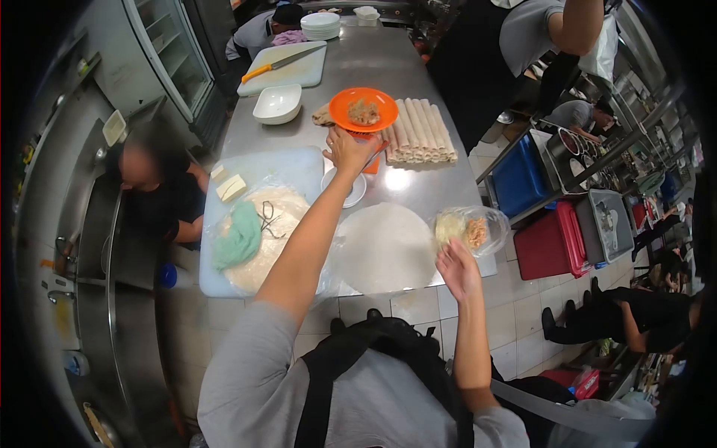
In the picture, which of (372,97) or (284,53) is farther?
(284,53)

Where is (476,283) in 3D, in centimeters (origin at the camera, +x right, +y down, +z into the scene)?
(20.3, 10.5, 36.0)

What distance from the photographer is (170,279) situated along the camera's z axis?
3.486 feet

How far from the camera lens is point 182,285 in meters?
1.129

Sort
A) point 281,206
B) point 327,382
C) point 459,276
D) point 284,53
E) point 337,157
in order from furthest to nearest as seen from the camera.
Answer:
point 284,53, point 281,206, point 337,157, point 459,276, point 327,382

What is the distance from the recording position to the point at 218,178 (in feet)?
1.768

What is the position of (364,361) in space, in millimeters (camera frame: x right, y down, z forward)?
(3, 194, 284)

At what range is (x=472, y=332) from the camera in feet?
1.145

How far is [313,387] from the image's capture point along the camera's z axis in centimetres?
20.0

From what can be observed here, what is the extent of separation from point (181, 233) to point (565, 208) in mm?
2006

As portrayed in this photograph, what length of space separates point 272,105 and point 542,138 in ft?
4.158

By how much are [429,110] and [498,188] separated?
1057mm

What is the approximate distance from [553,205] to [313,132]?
1.316m

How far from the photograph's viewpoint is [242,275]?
1.516 feet

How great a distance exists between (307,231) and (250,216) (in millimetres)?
227

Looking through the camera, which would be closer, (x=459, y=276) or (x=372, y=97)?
(x=459, y=276)

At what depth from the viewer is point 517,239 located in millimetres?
1478

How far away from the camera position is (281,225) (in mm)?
506

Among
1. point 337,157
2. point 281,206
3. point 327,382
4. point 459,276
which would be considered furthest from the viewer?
point 281,206

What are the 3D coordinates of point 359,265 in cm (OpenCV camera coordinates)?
(-0.5, 9.2, 51.5)

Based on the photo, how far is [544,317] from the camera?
128.1 centimetres

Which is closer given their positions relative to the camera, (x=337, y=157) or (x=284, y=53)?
(x=337, y=157)

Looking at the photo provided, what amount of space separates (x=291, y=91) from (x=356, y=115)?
335 mm
